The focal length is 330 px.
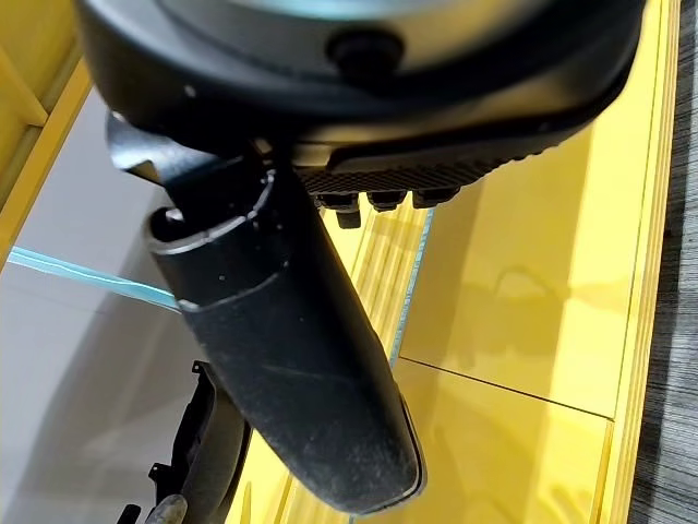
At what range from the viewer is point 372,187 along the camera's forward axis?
0.076 metres

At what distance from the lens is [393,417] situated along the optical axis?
7.6cm

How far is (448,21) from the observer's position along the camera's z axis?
4.3 cm

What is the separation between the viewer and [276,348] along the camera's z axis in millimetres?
61

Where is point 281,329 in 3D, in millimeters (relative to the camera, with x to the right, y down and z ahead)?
(-12, 10, 60)

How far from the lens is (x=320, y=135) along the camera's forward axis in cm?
5.3

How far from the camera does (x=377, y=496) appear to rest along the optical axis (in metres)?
0.079

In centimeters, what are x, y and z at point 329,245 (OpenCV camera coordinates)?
(-0.3, -0.6, 6.5)

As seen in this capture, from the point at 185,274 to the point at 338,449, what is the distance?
0.049 meters

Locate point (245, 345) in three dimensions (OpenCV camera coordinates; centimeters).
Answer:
(-1.9, 1.3, 6.0)

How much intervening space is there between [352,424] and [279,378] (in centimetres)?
2.0

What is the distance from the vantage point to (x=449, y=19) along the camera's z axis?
0.141 ft

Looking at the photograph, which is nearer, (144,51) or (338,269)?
(144,51)

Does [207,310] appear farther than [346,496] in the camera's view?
No

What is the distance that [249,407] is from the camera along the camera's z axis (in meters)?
0.066

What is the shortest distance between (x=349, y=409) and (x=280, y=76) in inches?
2.42

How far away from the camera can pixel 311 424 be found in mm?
68

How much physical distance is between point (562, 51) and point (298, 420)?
0.253 feet

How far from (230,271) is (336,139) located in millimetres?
28

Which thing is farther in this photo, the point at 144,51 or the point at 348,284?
the point at 348,284
